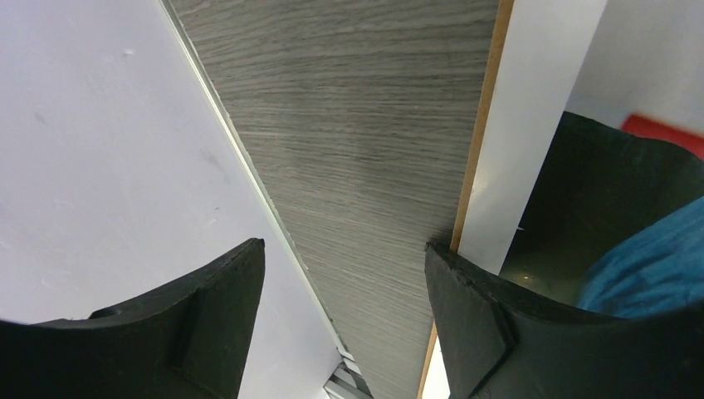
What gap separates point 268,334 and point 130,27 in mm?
283

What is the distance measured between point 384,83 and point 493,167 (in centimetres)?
4.2

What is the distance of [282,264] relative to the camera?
0.353m

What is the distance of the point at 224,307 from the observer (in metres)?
0.100

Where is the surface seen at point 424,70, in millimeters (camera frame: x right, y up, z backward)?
(21, 37, -102)

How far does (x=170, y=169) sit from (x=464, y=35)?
0.230m

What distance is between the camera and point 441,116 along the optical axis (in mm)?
108

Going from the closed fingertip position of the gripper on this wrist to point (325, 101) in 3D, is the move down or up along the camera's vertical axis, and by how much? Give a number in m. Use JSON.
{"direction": "up", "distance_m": 0.055}

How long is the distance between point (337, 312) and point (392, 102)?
18.6 centimetres

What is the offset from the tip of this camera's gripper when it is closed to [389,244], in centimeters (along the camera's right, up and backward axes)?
(2.0, -0.2, -1.8)

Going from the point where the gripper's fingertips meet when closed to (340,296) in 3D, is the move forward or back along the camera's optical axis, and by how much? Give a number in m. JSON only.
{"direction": "forward", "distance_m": 0.091}

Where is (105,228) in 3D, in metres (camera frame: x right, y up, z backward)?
(-0.159, -0.017, -0.229)

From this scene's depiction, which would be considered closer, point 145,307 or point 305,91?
point 145,307

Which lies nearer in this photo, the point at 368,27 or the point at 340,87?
the point at 368,27

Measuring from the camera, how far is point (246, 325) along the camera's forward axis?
12.1cm

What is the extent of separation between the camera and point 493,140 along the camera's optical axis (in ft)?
0.339

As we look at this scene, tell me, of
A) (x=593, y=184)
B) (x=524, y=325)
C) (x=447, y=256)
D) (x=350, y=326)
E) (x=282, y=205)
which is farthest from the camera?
(x=350, y=326)

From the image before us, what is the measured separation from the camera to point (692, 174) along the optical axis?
81 millimetres

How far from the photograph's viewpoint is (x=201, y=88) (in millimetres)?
258

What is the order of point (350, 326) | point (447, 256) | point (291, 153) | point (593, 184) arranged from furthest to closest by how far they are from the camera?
point (350, 326) > point (291, 153) > point (447, 256) > point (593, 184)

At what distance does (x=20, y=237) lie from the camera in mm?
196

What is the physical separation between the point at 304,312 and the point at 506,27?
0.359 meters

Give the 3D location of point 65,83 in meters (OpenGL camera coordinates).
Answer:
(-0.163, 0.067, -0.201)

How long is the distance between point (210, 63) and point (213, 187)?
141 mm

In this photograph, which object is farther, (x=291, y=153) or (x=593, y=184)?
(x=291, y=153)

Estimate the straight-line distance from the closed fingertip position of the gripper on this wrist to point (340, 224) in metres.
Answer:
0.033

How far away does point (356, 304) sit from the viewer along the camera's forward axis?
0.233 meters
